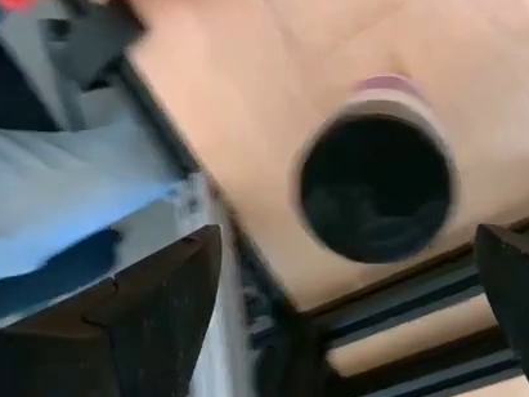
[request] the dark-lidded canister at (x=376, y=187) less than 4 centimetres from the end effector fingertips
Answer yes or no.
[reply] yes
